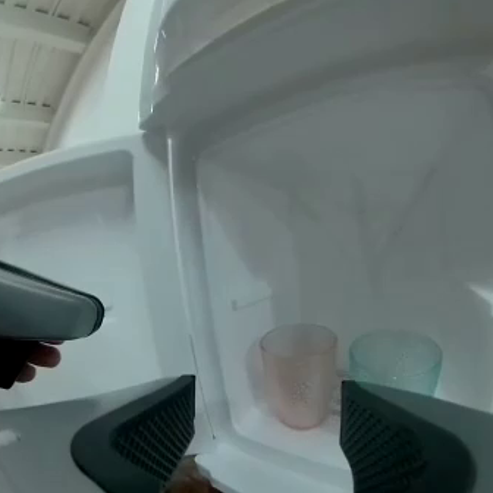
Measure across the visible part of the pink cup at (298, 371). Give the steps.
Real size ≈ 11.4 cm
Opposite edges: (298, 324), (298, 427)
Apparent size = 427 - 324 = 103 px
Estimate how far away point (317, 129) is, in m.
0.27
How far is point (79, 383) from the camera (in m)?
0.20
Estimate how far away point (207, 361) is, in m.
0.21
